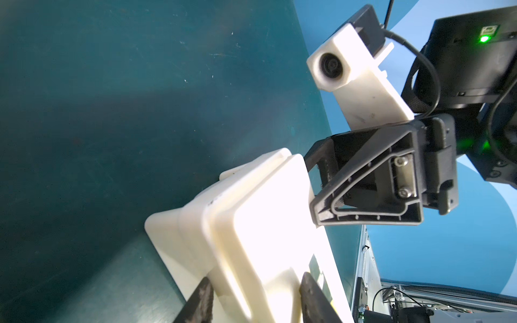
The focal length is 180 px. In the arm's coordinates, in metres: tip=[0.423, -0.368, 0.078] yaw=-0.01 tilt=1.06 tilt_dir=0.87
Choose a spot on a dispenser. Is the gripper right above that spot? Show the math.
Dispenser: pixel (265, 224)
Where the gripper would land: (255, 276)
Error right in the picture ≈ -0.009 m, after correcting for the viewing angle (in raw pixels, the point is right of the landing spot)
Error up in the picture ≈ 0.024 m
Picture right, in the arm's axes = (cos(yaw), sin(yaw)) = (cos(-0.01), sin(-0.01)) = (1.000, -0.010)
Picture up, in the arm's axes = (-sin(yaw), cos(yaw)) = (0.010, 1.000)
Move = error right * picture right + error up * picture up = -0.009 * (1.000, -0.010) + 0.024 * (0.010, 1.000) = (-0.009, 0.024) m
Target = tip + move = (0.423, -0.368) + (-0.009, 0.024) = (0.414, -0.344) m
Distance to move = sqrt((-0.009)^2 + 0.024^2) = 0.026 m
Lined up (within 0.02 m)? 0.026 >= 0.02, so no
